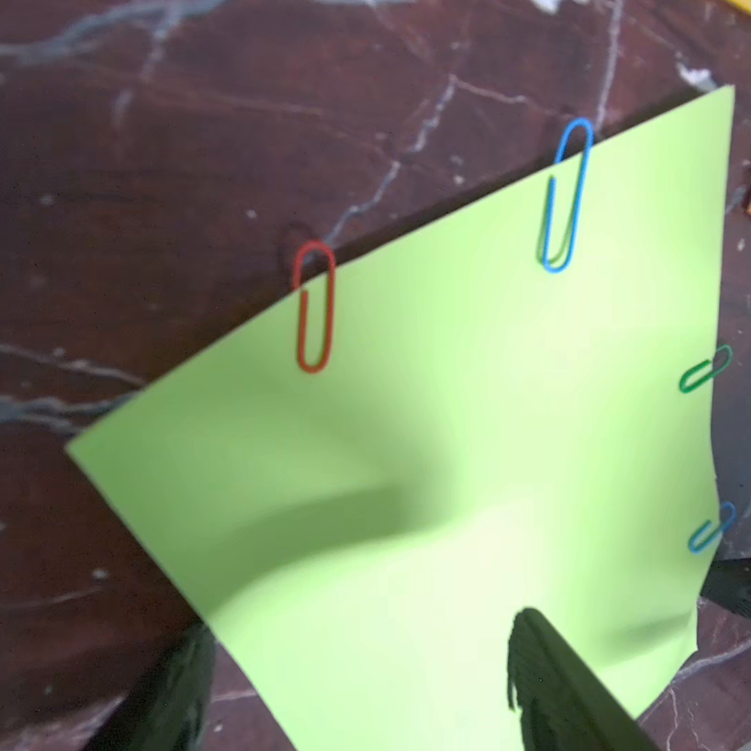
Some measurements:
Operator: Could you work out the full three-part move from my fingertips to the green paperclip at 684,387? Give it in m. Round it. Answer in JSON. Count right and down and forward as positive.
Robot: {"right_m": 0.09, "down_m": -0.02, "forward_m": 0.06}
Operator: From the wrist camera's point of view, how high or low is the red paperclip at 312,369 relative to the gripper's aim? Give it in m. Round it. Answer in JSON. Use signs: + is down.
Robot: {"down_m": -0.05}
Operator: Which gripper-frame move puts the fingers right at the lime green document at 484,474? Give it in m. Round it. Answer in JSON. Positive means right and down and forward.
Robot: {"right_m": 0.03, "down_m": -0.01, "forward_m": 0.03}
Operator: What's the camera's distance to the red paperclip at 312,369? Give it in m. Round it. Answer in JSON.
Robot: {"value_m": 0.09}
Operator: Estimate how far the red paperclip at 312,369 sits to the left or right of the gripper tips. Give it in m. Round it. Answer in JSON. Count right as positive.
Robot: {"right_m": -0.01}
